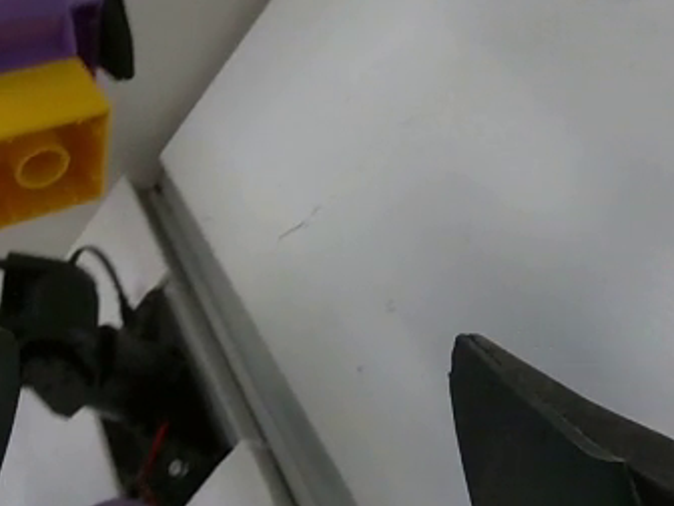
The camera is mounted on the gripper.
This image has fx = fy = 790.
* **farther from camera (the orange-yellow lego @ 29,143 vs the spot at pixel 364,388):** spot at pixel 364,388
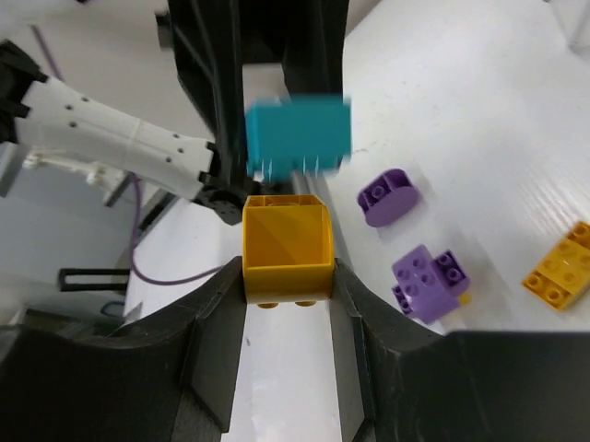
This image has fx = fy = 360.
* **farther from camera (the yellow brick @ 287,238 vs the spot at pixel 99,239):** spot at pixel 99,239
